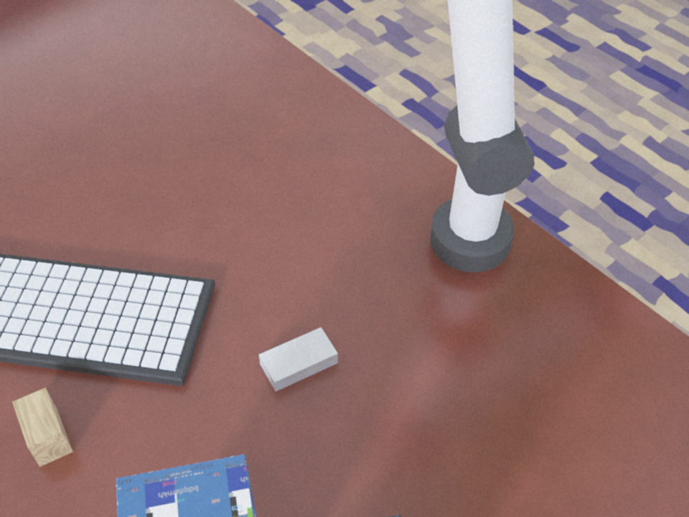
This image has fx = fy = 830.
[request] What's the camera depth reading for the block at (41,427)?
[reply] 761mm
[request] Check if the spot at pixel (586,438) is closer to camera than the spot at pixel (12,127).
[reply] Yep
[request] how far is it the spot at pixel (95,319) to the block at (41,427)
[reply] 140mm
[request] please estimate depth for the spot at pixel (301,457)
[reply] 787mm
